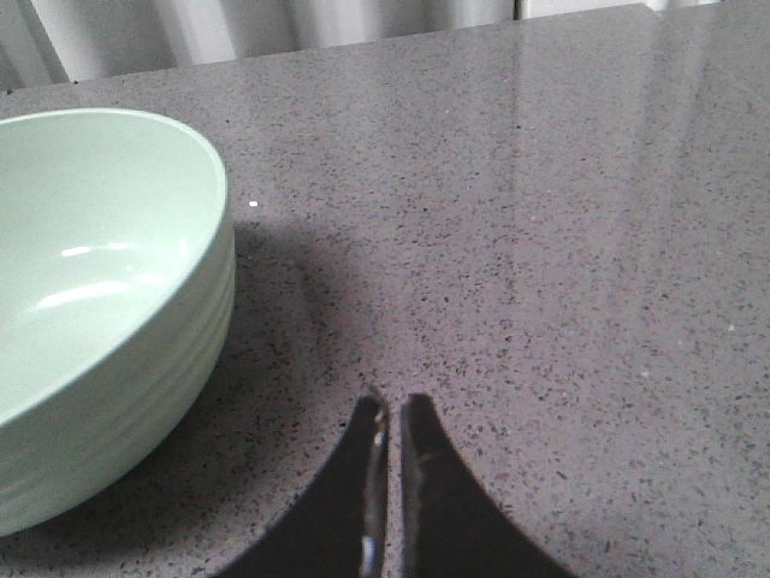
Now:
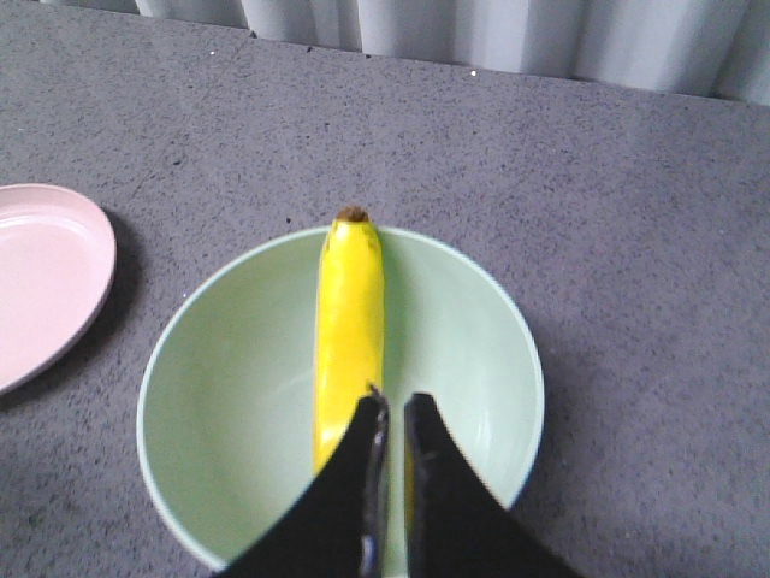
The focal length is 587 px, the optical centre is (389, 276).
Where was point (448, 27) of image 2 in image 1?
[149, 33]
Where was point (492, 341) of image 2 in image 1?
[184, 195]
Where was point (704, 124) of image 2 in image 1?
[412, 51]
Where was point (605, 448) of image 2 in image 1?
[371, 301]
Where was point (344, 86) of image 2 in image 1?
[48, 107]
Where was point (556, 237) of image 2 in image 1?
[290, 156]
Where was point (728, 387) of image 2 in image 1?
[481, 213]
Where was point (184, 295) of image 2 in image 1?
out of view
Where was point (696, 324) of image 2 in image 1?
[439, 179]
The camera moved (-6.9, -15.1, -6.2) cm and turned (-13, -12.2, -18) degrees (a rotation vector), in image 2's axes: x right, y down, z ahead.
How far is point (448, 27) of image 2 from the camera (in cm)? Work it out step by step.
Same point in image 1: (149, 33)
Lens distortion: small
Corrected for the turn = (149, 33) rotated by (13, 12.2, 18) degrees = (374, -174)
Disparity in y = -174 - 27 = -201 px
Pixels from centre = -174 - 276 = -450 px
Depth = (focal length * move down - pixels from centre * move ahead) / disparity = (587 * (-15.1) - (-450) * (-6.2)) / (-201) = (-8863.7 - 2790) / (-201) = -11653.7 / (-201) = 58.0 cm
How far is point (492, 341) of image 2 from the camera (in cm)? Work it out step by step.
Same point in image 1: (184, 195)
Lens distortion: small
Corrected for the turn = (184, 195) rotated by (13, 12.2, 18) degrees = (362, 18)
Disparity in y = 18 - 341 = -323 px
Pixels from centre = 18 - 276 = -258 px
Depth = (focal length * move down - pixels from centre * move ahead) / disparity = (587 * (-15.1) - (-258) * (-6.2)) / (-323) = (-8863.7 - 1599.6) / (-323) = -10463.3 / (-323) = 32.4 cm
